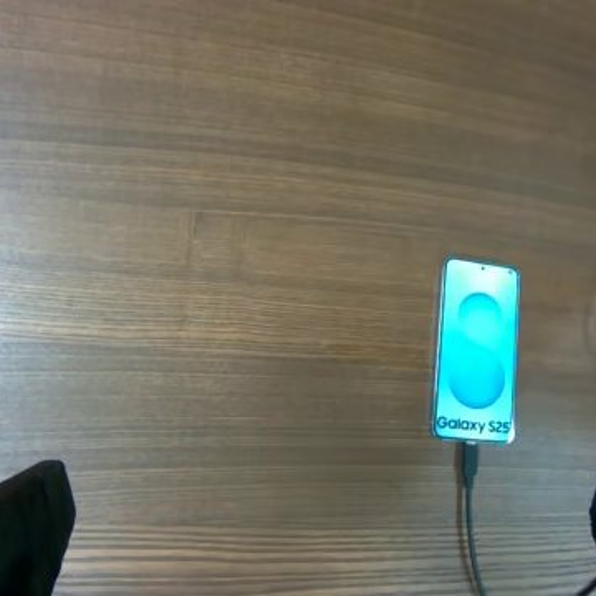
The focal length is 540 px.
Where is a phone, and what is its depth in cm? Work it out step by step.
Location: (474, 403)
Edge pixels: (472, 439), (481, 264)
Size in the image = √((481 − 472)² + (439 − 264)²) = 175 px
Actual size ≈ 14.3 cm
Distance from the camera = focal length × actual size ÷ size in the image = 540 × 14.3 ÷ 175 = 44.1 cm
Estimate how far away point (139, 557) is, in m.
0.357
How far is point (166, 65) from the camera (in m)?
0.411
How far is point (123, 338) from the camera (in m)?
0.374
